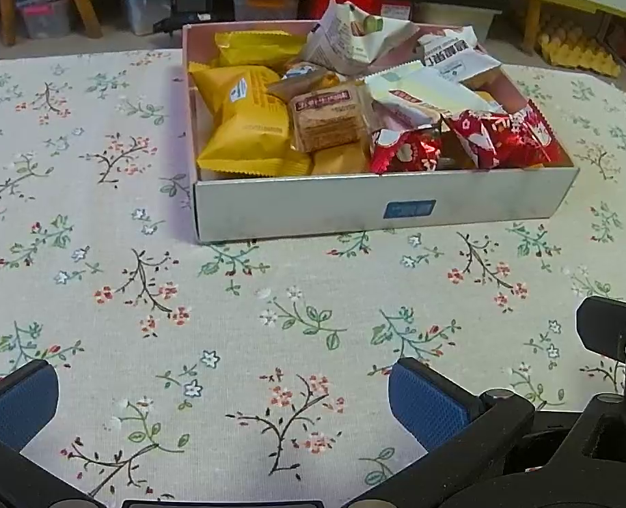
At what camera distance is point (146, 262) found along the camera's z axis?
27.6 cm

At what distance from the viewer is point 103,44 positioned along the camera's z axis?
100.4cm

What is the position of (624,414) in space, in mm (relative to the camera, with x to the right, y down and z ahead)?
(65, 32, 87)

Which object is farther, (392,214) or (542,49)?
(542,49)

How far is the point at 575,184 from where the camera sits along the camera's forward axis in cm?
37.0

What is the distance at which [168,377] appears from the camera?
0.235m

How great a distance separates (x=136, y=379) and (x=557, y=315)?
0.791 ft

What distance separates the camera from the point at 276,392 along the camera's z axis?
0.238 meters

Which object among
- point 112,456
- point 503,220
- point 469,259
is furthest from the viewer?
point 503,220

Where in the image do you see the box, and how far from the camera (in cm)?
[380, 206], 28.9 cm

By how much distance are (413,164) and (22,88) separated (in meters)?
0.329

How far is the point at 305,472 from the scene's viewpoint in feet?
0.705

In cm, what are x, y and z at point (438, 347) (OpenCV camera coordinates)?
(6.7, 4.8, 26.0)

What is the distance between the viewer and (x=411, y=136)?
27.5 centimetres

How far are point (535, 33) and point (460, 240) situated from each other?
1.136m

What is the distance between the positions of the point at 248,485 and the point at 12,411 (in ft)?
0.430

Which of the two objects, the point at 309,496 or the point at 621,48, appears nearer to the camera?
the point at 309,496

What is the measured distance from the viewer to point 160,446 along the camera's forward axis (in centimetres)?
21.3
